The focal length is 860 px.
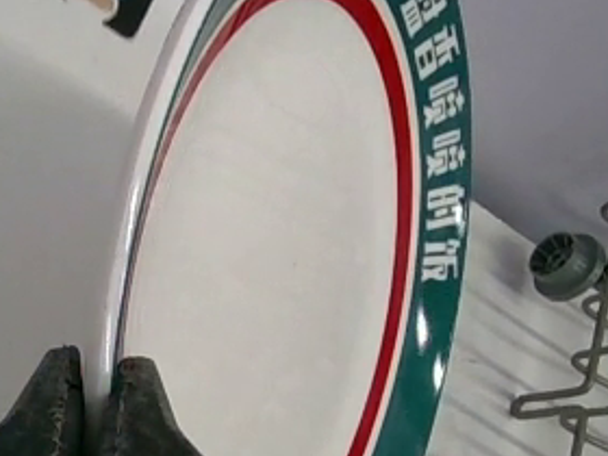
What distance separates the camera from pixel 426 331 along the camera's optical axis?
0.288 meters

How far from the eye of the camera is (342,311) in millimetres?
256

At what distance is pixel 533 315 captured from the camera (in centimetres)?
45.4

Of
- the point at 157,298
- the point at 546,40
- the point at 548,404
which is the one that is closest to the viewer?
the point at 157,298

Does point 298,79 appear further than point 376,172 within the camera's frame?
No

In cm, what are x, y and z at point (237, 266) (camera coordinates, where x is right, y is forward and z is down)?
(-1.6, 20.1, 0.9)

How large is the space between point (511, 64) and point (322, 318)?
0.618 ft

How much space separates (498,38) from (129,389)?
29.6 centimetres

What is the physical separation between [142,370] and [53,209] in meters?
0.202

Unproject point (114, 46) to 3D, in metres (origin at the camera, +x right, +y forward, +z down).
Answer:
(-0.080, 0.354, -0.076)

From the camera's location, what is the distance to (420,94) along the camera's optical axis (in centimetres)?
25.6

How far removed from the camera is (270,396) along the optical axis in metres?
0.224

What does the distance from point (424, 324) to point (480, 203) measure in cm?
19.5

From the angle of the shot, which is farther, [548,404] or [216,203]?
[548,404]

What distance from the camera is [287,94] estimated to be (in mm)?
209

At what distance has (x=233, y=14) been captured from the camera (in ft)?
0.556

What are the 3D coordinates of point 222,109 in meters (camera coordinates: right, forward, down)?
(-0.018, 0.185, -0.025)

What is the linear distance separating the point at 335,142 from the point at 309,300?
43mm

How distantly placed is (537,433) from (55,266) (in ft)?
0.821

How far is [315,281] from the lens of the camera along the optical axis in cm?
24.0

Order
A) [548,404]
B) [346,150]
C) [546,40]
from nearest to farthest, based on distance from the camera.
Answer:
[346,150]
[546,40]
[548,404]

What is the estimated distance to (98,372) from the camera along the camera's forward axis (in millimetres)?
122

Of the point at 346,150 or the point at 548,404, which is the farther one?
the point at 548,404
